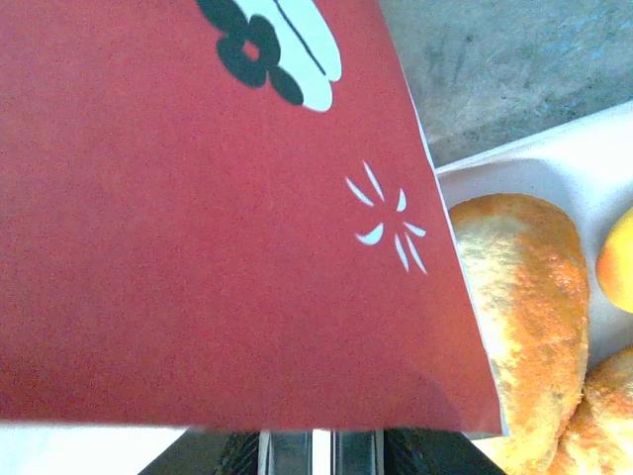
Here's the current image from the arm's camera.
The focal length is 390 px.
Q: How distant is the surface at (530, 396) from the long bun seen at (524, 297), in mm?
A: About 33 mm
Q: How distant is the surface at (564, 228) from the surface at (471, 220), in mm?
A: About 35 mm
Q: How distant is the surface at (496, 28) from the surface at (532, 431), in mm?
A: About 175 mm
